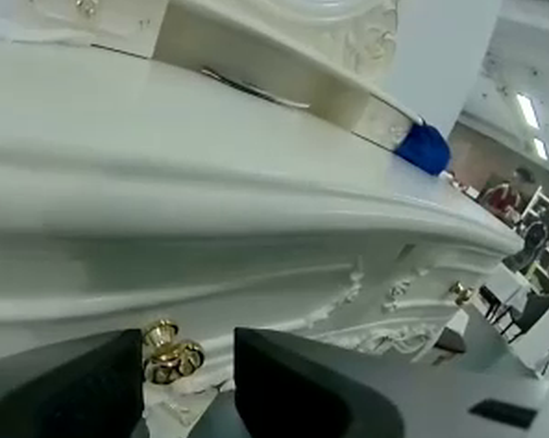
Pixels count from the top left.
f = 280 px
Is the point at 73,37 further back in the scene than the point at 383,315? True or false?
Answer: False.
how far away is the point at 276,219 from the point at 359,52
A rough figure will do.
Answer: Roughly 0.61 meters.
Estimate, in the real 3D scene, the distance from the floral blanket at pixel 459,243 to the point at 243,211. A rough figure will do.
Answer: Not in frame.
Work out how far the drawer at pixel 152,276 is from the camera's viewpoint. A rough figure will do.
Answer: Roughly 0.09 meters.
